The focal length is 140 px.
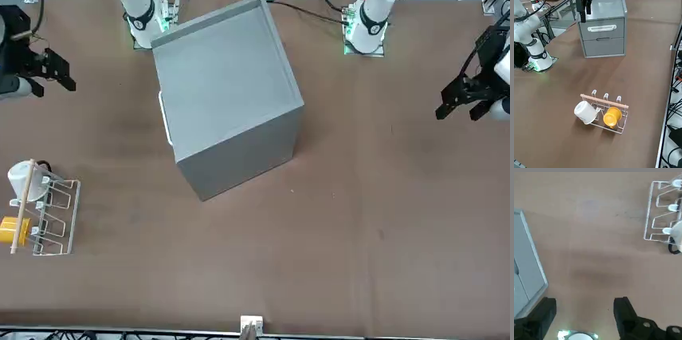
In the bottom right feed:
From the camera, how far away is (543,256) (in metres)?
0.598

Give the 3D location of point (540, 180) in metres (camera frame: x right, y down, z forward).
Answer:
(-0.227, -0.301, 0.530)

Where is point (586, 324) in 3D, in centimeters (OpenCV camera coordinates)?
(-6.0, 34.7, 67.7)

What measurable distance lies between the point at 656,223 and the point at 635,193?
0.146 metres

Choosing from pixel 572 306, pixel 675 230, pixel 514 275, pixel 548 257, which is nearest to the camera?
pixel 514 275

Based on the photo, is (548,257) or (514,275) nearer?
(514,275)

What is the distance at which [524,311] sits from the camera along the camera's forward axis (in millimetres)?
417

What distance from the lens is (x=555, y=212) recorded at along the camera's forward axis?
0.557 metres

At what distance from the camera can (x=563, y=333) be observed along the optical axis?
2.265ft

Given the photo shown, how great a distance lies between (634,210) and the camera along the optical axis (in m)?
0.559

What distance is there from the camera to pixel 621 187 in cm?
53.9

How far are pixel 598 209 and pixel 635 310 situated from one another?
0.499m

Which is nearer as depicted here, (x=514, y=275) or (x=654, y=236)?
(x=514, y=275)

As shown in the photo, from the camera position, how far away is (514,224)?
0.489 meters

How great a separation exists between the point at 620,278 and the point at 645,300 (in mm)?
164

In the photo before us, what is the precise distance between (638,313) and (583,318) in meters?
0.272

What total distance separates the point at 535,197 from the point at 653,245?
0.531 m

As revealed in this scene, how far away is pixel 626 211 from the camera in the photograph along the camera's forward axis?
559 mm

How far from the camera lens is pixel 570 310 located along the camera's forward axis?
658 millimetres

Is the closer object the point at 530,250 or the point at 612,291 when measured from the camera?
the point at 530,250

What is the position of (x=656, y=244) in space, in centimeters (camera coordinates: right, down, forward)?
(25.4, -4.9, 59.0)

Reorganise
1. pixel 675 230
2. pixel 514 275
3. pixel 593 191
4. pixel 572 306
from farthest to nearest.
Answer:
1. pixel 572 306
2. pixel 593 191
3. pixel 675 230
4. pixel 514 275

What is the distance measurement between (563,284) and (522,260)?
21.3 cm
